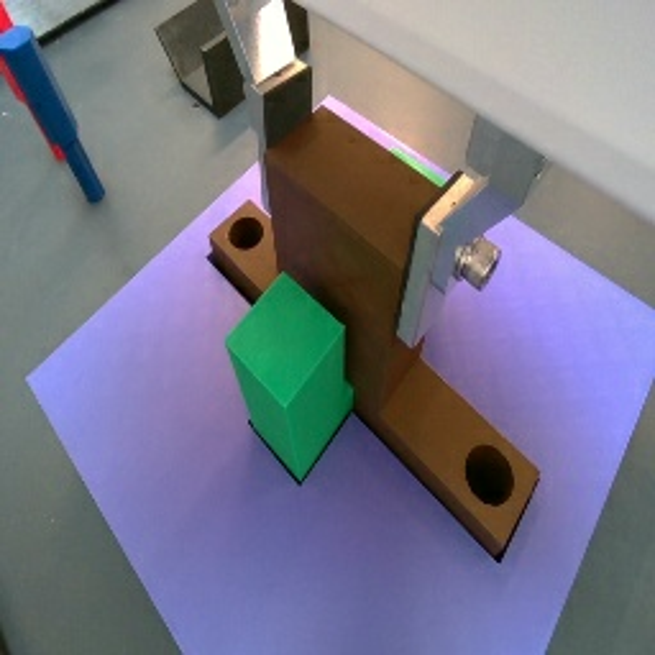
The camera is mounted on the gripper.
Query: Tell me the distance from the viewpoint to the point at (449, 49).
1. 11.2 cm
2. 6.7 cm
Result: 2
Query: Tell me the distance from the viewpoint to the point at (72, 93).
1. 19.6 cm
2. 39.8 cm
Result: 2
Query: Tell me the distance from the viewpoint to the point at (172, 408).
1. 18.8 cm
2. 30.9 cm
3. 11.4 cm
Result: 1
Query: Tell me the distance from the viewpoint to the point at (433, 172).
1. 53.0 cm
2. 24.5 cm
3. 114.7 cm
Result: 2
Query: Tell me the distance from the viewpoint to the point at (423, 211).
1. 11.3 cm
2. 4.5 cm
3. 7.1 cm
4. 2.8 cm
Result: 1
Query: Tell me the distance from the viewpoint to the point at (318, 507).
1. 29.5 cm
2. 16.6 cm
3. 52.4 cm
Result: 2
